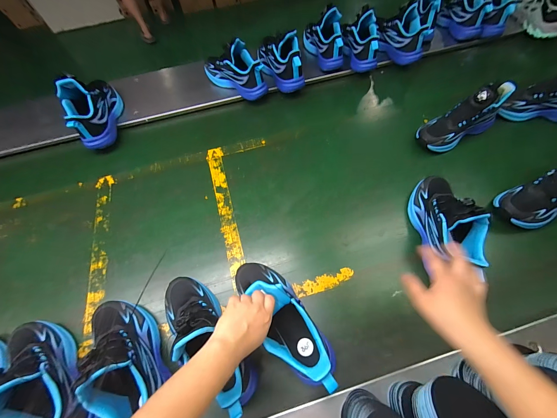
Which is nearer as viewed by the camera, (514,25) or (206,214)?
(206,214)

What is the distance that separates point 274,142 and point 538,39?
0.976 metres

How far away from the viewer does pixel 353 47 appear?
2.567ft

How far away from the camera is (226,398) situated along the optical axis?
345 mm

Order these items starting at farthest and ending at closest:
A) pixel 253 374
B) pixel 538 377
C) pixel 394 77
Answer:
pixel 394 77 → pixel 253 374 → pixel 538 377

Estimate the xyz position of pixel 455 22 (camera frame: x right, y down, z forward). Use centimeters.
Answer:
(58.7, -61.9, 84.2)

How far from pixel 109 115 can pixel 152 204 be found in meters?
0.309

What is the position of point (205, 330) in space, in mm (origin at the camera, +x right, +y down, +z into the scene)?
(-103, 173, 361)

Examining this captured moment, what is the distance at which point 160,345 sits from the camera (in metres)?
0.463

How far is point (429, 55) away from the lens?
33.41 inches

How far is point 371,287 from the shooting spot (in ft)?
1.689

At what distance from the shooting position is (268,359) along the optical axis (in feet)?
1.518

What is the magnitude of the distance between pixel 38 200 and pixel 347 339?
2.608 ft

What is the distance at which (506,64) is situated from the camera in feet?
3.115

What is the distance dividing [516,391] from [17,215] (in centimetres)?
98.6

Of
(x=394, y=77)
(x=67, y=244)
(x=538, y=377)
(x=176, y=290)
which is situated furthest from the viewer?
(x=394, y=77)

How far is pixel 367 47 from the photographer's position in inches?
29.11

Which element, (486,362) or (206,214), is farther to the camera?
(206,214)

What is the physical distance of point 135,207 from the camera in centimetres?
63.1

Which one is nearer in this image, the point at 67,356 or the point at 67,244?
the point at 67,356

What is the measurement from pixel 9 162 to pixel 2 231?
23.0 centimetres

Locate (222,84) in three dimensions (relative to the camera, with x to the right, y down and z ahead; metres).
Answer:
(-0.174, -0.389, 0.791)

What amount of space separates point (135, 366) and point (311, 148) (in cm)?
59.1
